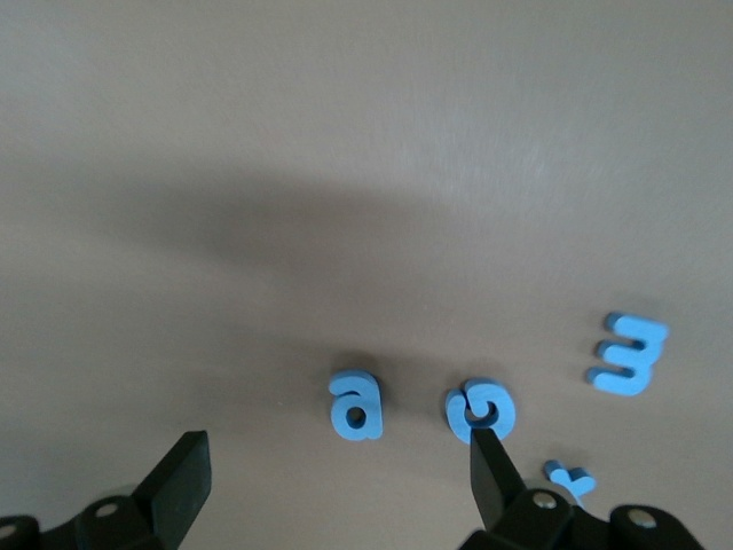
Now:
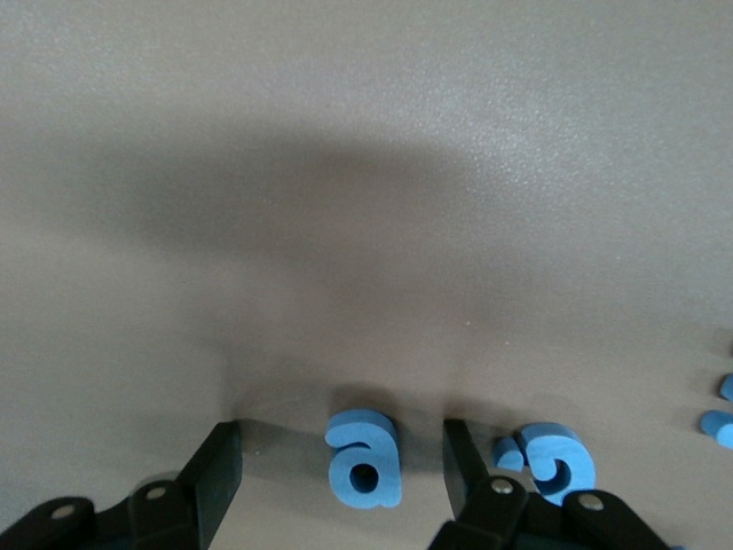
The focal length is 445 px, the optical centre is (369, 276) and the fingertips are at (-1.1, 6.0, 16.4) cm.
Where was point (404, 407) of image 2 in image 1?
[382, 366]
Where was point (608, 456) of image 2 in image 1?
[523, 399]
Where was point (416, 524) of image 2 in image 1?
[392, 451]
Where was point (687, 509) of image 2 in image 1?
[583, 439]
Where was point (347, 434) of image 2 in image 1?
[343, 385]
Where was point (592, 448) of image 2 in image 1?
[512, 393]
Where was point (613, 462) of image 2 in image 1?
[526, 403]
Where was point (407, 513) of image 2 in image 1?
[386, 444]
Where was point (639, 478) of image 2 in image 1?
[547, 416]
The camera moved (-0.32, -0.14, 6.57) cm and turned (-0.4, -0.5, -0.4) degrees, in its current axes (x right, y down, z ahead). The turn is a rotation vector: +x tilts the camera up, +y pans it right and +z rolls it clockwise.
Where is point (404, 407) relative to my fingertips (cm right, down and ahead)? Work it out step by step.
Same point in image 1: (382, 366)
Lens distortion: small
With the camera's turn undone = (382, 366) rotated by (0.4, 0.5, 0.4) degrees = (385, 363)
Shift in y = 363 - 407 = -44 px
Pixels from centre = 363 - 276 = 87 px
Depth = (focal length × move down - pixels from centre × move ahead) / shift = (445 × (-0.14) - 87 × 6.57) / (-44) = (-62.3 - 571.59) / (-44) = -633.89 / (-44) = 14.4 cm
Right of the camera = (x - centre x) × depth / focal length = (404 - 369) × 14.4 / 445 = 1.1 cm
Down from the camera = (y - centre y) × depth / focal length = (407 - 276) × 14.4 / 445 = 4.2 cm
From the fingertips = (right, down, depth) - fingertips = (1.1, 4.2, 14.4) - (-1.1, 6.0, 16.4) = (2.2, -1.8, -2.0) cm
Between the fingers? no
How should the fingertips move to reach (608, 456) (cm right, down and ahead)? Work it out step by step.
Same point in image 1: (523, 399)
Lens distortion: small
With the camera's turn undone = (523, 399) rotated by (0.4, 0.5, 0.4) degrees = (526, 397)
Shift in x = 526 - 608 = -82 px
Pixels from centre = 526 - 369 = 157 px
Depth = (focal length × move right - pixels from centre × move ahead) / shift = (445 × (-0.32) - 157 × 6.57) / (-82) = (-142.4 - 1031.49) / (-82) = -1173.89 / (-82) = 14.3 cm
Right of the camera ≈ 7.8 cm
Down from the camera ≈ 5.9 cm
From the fingertips = (right, down, depth) - fingertips = (7.8, 5.9, 14.3) - (-1.1, 6.0, 16.4) = (8.9, -0.1, -2.1) cm
Between the fingers? no
